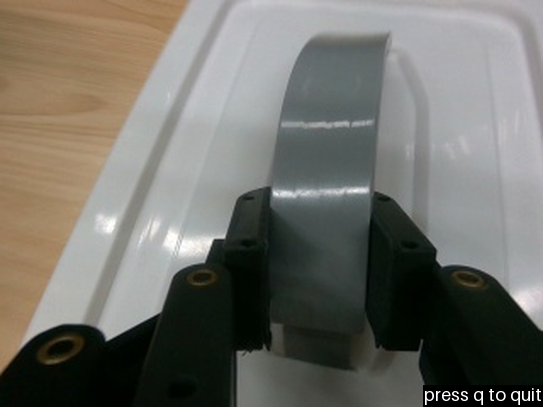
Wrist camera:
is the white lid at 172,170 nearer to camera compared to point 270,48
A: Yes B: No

A

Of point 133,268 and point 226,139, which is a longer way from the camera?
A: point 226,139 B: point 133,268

A

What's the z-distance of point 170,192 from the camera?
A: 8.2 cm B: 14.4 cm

B

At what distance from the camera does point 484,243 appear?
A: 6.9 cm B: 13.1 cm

B

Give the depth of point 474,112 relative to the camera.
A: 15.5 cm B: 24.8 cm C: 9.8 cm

A

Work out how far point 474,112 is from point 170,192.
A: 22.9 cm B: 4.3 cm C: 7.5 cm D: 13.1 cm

D

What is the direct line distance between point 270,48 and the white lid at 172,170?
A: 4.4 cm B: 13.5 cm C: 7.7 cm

C

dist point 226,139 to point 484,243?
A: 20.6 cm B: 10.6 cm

B

